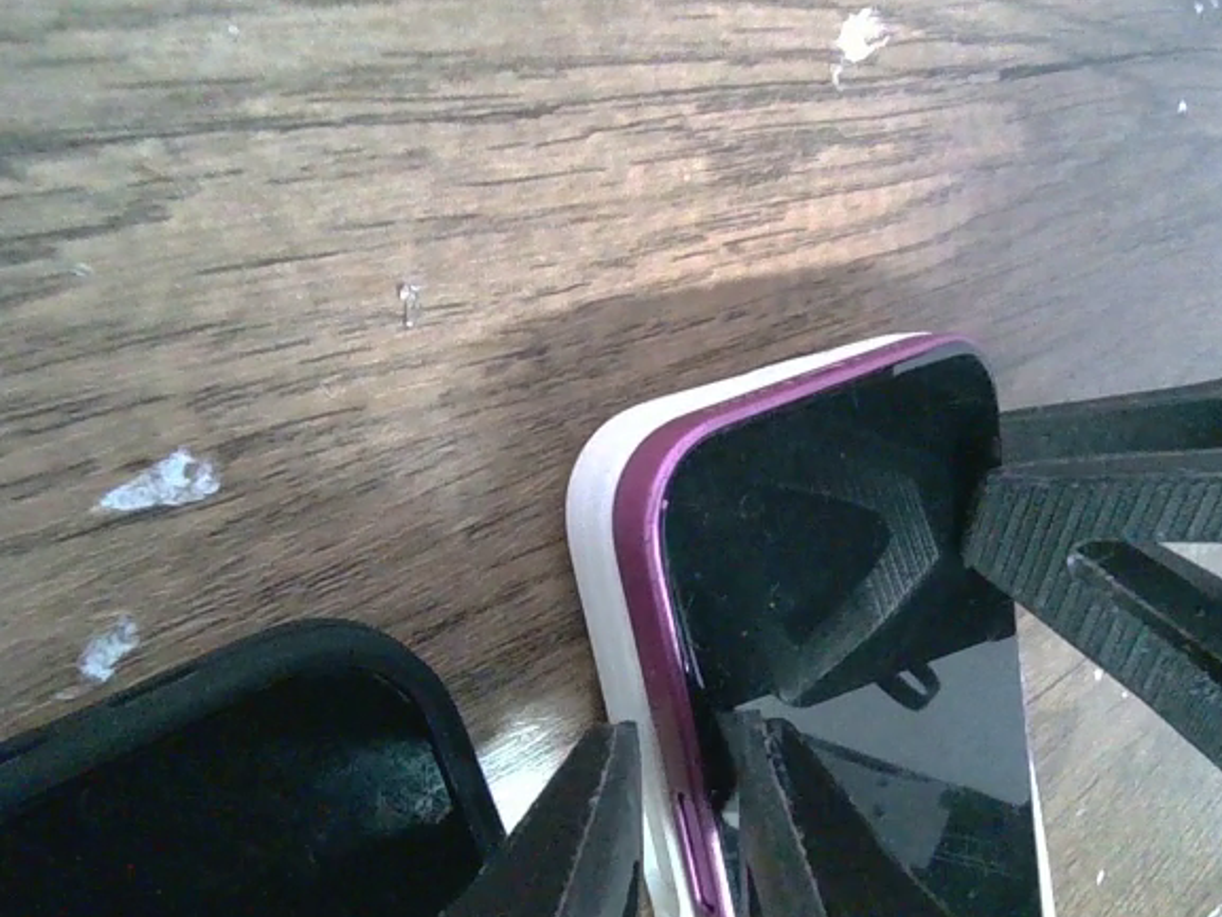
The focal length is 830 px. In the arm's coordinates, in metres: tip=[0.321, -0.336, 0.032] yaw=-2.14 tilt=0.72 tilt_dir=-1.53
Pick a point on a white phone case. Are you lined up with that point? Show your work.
White phone case: at (600, 568)
Spot straight below the gripper: (691, 771)
Gap right in the picture: about -0.006 m
Gap up in the picture: about 0.022 m
Picture right, in the arm's axes = (cos(yaw), sin(yaw)) = (cos(-2.14), sin(-2.14)) = (-0.539, -0.842)
Picture up, in the arm's axes = (-sin(yaw), cos(yaw)) = (0.842, -0.539)
Move = gap right * picture right + gap up * picture up = -0.006 * (-0.539, -0.842) + 0.022 * (0.842, -0.539) = (0.022, -0.007) m
Goal = tip + move = (0.321, -0.336) + (0.022, -0.007) = (0.343, -0.343) m
Distance to move = sqrt(0.022^2 + (-0.007)^2) = 0.023 m
Lined up (within 0.02 m)? 0.023 >= 0.02, so no
